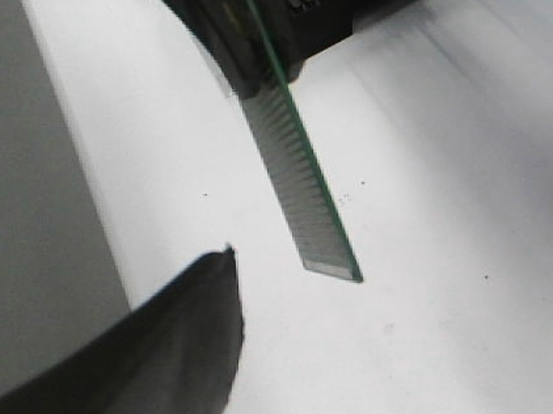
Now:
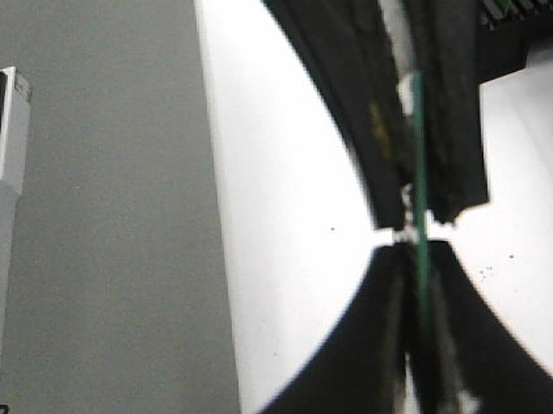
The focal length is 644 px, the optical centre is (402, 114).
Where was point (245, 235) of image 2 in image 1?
[127, 218]
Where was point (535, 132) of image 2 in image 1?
[368, 84]
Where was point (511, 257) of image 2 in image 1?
[363, 183]
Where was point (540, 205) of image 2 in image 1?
[380, 139]
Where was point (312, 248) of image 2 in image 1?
[192, 215]
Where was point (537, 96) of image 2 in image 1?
[366, 54]
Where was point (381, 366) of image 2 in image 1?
on the gripper
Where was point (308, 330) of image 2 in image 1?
hidden
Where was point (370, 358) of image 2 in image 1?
on the gripper
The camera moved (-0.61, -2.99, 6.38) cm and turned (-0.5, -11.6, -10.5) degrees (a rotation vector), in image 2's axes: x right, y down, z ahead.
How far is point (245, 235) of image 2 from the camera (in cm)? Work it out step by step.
In image 1: (127, 218)
Lens distortion: small
Corrected for the turn = (127, 218) rotated by (0.5, 11.6, 10.5) degrees = (258, 169)
Shift in y = 169 - 235 = -66 px
Pixels from centre = 169 - 114 = 55 px
Depth = (focal length * move down - pixels from centre * move ahead) / shift = (644 * (-2.99) - 55 * 6.38) / (-66) = (-1925.56 - 350.9) / (-66) = -2276.46 / (-66) = 34.5 cm
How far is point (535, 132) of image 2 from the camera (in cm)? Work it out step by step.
In image 1: (368, 84)
Lens distortion: small
Corrected for the turn = (368, 84) rotated by (0.5, 11.6, 10.5) degrees = (505, 84)
Shift in y = 84 - 132 = -48 px
Pixels from centre = 84 - 114 = -30 px
Depth = (focal length * move down - pixels from centre * move ahead) / shift = (644 * (-2.99) - (-30) * 6.38) / (-48) = (-1925.56 - (-191.4)) / (-48) = -1734.16 / (-48) = 36.1 cm
